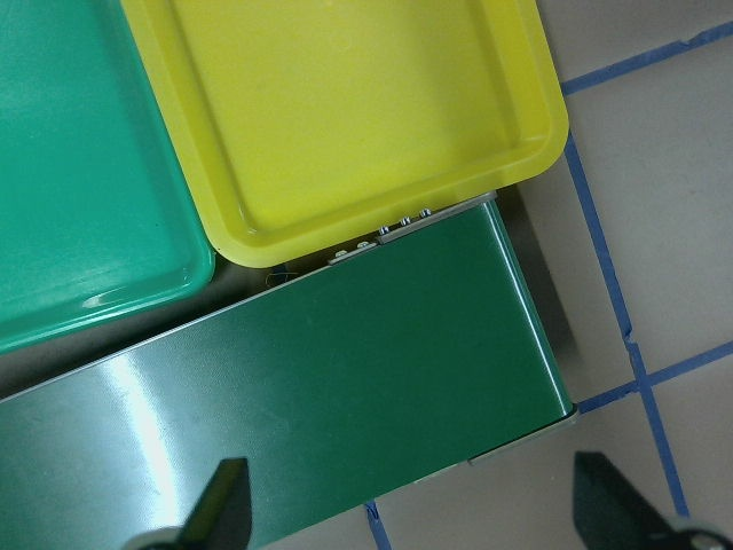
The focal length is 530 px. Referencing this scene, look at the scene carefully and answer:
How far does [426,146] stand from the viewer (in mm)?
394

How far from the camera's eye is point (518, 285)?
340 mm

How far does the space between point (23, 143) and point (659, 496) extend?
558mm

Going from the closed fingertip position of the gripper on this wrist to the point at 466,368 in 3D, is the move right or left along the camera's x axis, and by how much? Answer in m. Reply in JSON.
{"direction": "right", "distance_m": 0.051}

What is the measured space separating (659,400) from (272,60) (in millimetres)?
399

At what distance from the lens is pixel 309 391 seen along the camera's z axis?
1.099 feet

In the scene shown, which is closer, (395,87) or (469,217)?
(469,217)

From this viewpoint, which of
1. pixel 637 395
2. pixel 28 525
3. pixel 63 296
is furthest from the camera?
pixel 637 395

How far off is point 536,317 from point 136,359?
0.252m

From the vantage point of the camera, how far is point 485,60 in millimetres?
391

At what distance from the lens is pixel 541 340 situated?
0.344 metres

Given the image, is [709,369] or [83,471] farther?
[709,369]

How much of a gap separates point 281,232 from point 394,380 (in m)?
0.134

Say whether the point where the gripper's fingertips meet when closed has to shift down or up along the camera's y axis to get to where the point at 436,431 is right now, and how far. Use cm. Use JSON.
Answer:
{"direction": "down", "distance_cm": 4.3}

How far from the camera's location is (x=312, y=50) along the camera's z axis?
0.382m

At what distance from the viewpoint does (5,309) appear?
15.02 inches

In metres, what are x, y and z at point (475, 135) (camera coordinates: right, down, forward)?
(0.079, -0.103, 0.396)

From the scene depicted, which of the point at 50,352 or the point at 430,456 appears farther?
the point at 50,352

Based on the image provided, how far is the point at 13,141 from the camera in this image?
37.2cm

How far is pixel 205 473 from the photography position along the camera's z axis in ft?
1.098

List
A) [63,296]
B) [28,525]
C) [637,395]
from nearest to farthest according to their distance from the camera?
1. [28,525]
2. [63,296]
3. [637,395]

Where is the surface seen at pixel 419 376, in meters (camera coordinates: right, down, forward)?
(0.032, 0.064, 0.339)

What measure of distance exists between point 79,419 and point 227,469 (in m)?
0.238

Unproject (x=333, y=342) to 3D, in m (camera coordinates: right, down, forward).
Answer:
(-0.022, 0.042, 0.334)

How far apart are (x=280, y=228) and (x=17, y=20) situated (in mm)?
229

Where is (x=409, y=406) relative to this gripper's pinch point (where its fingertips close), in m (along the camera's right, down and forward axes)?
(0.014, 0.026, 0.180)

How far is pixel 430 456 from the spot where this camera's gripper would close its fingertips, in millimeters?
194
